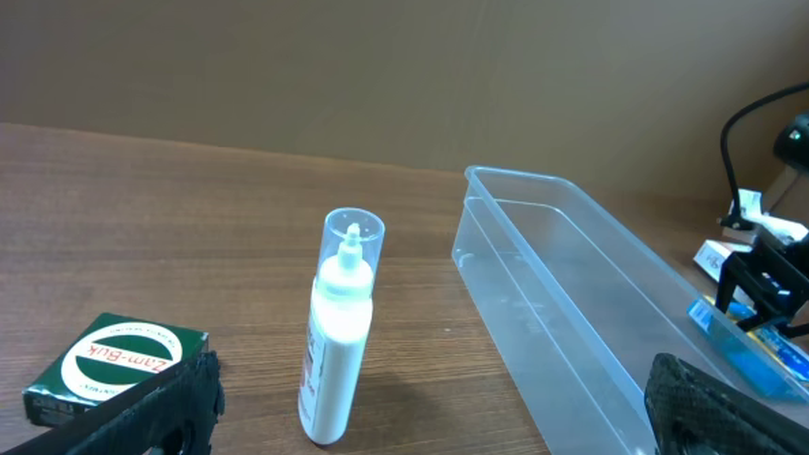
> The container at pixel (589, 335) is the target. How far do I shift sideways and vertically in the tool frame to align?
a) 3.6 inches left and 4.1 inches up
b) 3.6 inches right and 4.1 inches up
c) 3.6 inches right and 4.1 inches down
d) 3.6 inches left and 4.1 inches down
c) 3.6 inches right and 4.1 inches down
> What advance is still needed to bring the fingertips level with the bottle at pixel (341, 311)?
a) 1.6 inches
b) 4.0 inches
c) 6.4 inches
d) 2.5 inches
b) 4.0 inches
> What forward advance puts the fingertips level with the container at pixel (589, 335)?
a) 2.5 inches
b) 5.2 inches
b) 5.2 inches
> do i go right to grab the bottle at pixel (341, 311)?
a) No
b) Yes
a) No
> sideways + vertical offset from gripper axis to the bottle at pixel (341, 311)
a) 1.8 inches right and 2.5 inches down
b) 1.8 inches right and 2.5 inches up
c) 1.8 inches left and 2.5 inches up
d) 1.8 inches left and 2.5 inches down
d) 1.8 inches left and 2.5 inches down
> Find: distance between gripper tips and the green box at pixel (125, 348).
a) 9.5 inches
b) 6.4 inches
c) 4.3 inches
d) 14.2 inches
a) 9.5 inches
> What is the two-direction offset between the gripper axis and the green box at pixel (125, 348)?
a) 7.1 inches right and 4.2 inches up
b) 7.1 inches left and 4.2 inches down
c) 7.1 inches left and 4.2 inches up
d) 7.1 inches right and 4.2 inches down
b) 7.1 inches left and 4.2 inches down
